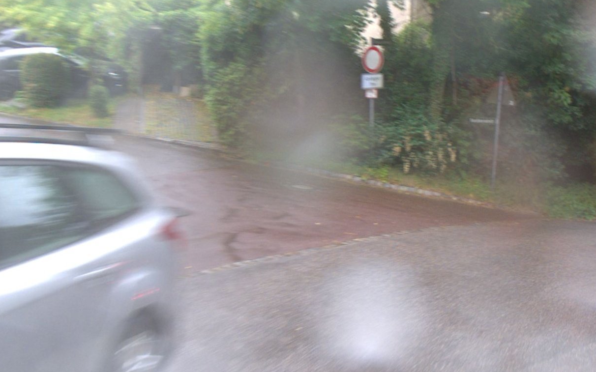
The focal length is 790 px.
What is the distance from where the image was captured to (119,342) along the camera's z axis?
383cm

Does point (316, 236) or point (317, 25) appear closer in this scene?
point (316, 236)

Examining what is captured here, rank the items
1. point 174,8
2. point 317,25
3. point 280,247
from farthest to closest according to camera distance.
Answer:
point 174,8, point 317,25, point 280,247

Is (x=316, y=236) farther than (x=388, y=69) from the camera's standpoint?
No

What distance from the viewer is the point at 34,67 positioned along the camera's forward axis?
23.3 meters

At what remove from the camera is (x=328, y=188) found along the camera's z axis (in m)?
16.2

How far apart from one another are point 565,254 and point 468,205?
17.1ft

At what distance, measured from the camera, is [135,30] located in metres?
25.3

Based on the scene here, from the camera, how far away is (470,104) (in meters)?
19.0

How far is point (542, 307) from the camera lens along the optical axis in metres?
7.98

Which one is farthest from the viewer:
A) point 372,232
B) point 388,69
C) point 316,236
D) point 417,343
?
point 388,69

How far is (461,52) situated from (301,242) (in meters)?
9.34

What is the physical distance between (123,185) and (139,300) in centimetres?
56

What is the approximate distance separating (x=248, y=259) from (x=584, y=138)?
555 inches

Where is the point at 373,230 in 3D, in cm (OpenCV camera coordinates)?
(120, 67, 1253)

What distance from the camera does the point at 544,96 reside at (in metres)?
19.5

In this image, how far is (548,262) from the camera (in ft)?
36.5

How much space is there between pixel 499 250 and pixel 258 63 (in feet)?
32.7

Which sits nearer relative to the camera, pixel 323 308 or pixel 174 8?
pixel 323 308

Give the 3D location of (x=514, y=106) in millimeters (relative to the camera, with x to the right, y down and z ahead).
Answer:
(5260, -1829, 18917)

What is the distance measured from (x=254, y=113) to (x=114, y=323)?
15.6m

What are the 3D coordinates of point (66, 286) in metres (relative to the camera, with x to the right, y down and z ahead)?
(-0.95, 0.39, 3.40)

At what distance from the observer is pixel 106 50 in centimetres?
2356
